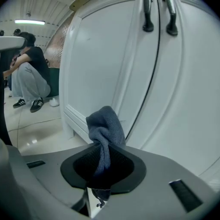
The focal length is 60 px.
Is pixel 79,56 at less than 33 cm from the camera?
yep
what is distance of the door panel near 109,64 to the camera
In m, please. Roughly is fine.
The depth is 0.11 m.
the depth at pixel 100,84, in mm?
Depth: 126 mm.
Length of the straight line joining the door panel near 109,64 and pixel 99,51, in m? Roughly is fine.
Roughly 0.04 m.
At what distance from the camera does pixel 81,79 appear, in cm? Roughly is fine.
Maybe 15 cm.
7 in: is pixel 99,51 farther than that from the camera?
nope
